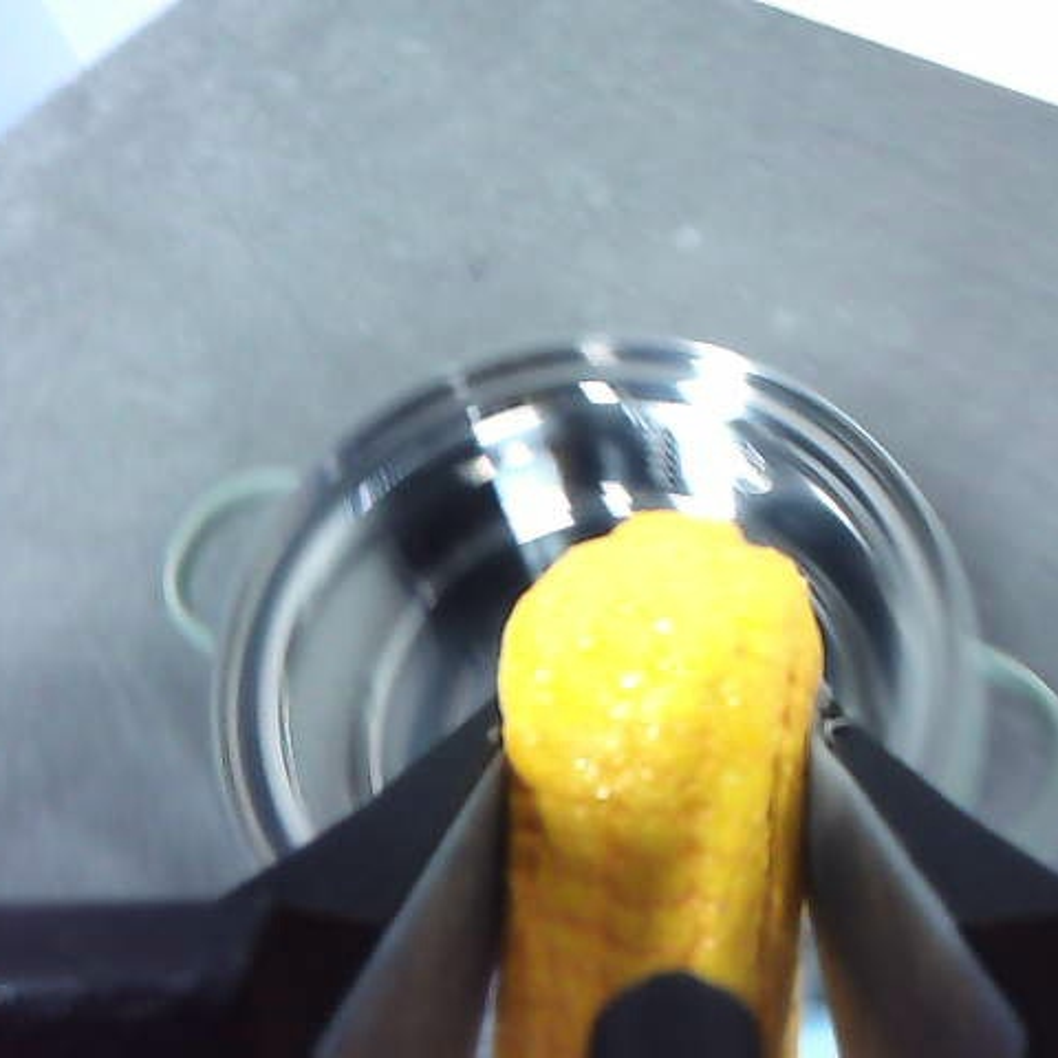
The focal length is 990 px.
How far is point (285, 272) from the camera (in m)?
0.572
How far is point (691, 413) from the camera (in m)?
0.367
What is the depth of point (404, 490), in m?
0.354
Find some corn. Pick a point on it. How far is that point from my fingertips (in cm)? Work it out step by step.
Where the fingertips would meet: pixel (658, 717), depth ≈ 13.4 cm
Corn: pixel (664, 655), depth ≈ 10.2 cm
Forward = object depth - fingertip depth = 10.2 - 13.4 = -3.2 cm
Right of the fingertips ≈ 0.1 cm
Down from the fingertips ≈ -1.2 cm
Total distance = sqrt(forward^2 + right^2 + down^2) = sqrt((-3.2)^2 + 0.1^2 + (-1.2)^2) = 3.4 cm
